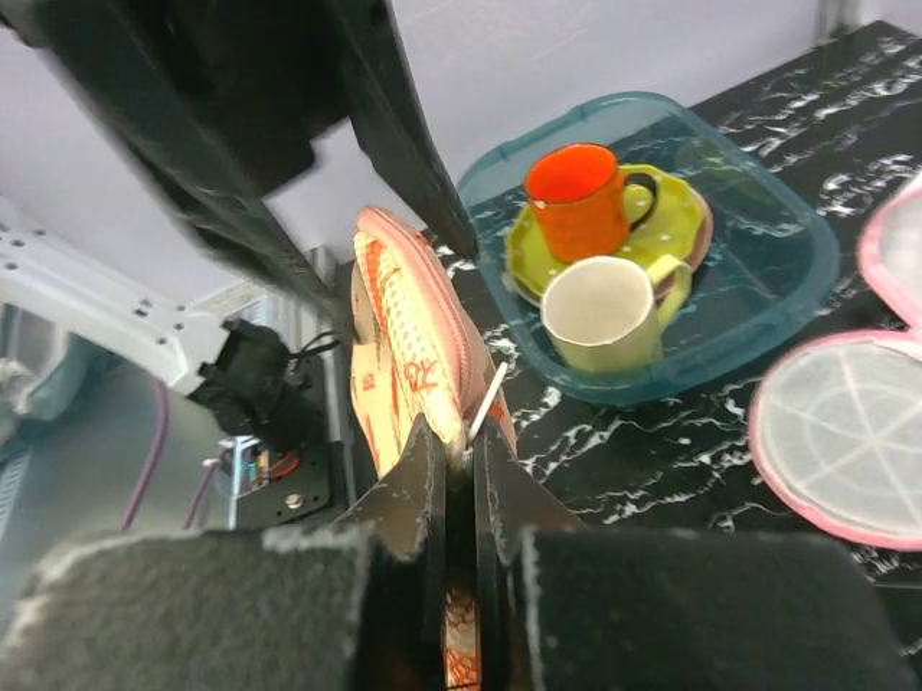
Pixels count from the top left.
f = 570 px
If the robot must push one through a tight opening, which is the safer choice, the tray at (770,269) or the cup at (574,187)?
the cup
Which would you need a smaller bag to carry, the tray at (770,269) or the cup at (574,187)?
the cup
